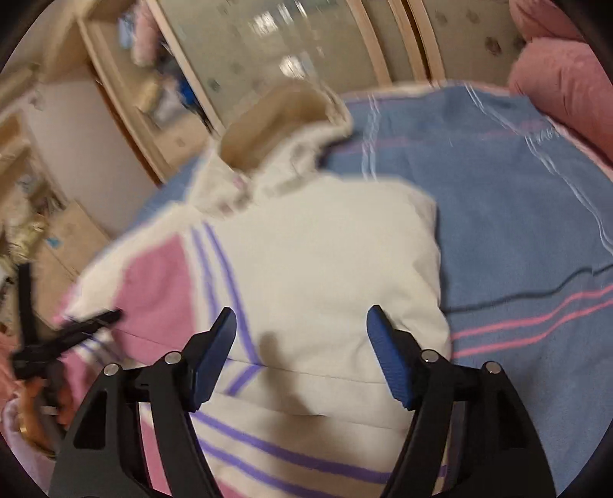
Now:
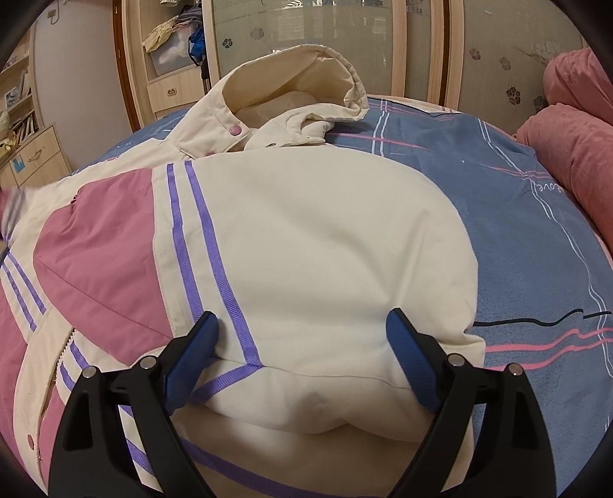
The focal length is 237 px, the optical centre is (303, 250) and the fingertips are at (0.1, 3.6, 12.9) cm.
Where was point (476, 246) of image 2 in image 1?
[467, 234]
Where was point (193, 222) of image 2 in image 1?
[220, 273]
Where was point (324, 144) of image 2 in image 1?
[315, 178]
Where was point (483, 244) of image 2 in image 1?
[476, 228]
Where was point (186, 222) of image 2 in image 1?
[214, 274]
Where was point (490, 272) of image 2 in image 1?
[483, 254]
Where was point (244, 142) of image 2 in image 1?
[250, 191]
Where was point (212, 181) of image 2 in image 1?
[226, 240]
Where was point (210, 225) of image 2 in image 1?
[233, 274]
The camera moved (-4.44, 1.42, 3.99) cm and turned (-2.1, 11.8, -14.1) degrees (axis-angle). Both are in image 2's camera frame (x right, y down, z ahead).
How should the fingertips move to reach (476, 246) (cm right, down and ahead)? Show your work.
Match in image 1: (467, 234)
Lens distortion: too large to triangulate
Estimated depth ≈ 17.8 cm
Right of the camera ≈ 16.2 cm
Down from the camera ≈ -0.4 cm
From the fingertips = (right, down, depth) − fingertips = (16.2, -0.4, 17.8) − (0.1, 3.6, 12.9) = (16.1, -4.0, 4.9) cm
Would the fingertips close on that exact spot? no
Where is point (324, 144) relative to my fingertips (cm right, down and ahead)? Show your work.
Match in image 1: (315, 178)
Lens distortion: small
Corrected for the turn = (315, 178) rotated by (2.1, -11.8, 14.1) degrees = (285, 167)
Parallax in x = 285 − 324 = -39 px
Pixels from centre = 285 − 303 = -18 px
Depth = (focal length × move right − pixels from centre × move ahead) ÷ parallax = (237 × (-4.44) − (-18) × 3.99) ÷ (-39) = (-1052.28 − (-71.82)) ÷ (-39) = -980.46 ÷ (-39) = 25.1 cm
Right of the camera ≈ 2.5 cm
Down from the camera ≈ -12.1 cm
From the fingertips = (right, down, depth) − fingertips = (2.5, -12.1, 25.1) − (0.1, 3.6, 12.9) = (2.4, -15.7, 12.2) cm
Would the fingertips close on that exact spot? no
